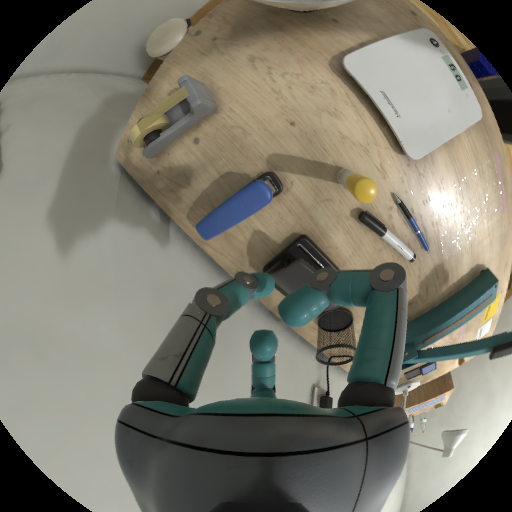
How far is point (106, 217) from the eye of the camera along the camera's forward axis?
0.24 meters

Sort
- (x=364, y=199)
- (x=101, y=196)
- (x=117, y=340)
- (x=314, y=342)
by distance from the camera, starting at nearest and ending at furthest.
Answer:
1. (x=364, y=199)
2. (x=117, y=340)
3. (x=101, y=196)
4. (x=314, y=342)

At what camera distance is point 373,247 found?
0.26m

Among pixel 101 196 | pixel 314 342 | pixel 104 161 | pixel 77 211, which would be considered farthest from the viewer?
pixel 314 342

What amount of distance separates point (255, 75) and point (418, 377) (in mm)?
1134

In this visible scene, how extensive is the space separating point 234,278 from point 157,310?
0.20 meters

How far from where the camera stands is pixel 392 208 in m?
0.22

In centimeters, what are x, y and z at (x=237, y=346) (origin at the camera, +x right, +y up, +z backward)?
(-3.3, -16.3, -30.2)

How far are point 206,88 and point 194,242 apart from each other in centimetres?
28.8

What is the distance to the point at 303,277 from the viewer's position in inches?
9.49

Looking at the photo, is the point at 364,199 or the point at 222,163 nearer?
the point at 364,199

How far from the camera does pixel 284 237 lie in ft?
0.96

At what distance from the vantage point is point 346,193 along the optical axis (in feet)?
0.75

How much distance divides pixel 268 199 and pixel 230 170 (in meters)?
0.09

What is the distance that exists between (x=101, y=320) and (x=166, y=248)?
173 millimetres

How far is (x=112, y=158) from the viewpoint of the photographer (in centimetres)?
29.0

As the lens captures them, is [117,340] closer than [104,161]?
Yes

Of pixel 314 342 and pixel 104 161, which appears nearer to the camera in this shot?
pixel 104 161

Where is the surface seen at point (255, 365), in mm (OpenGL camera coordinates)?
(0, -77, -113)

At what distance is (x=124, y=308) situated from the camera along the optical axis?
0.657ft

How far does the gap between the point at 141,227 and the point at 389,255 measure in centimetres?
44.1

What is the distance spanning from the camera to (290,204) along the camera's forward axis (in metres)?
0.26

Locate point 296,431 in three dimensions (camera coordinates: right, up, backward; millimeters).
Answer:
(6, -26, -17)
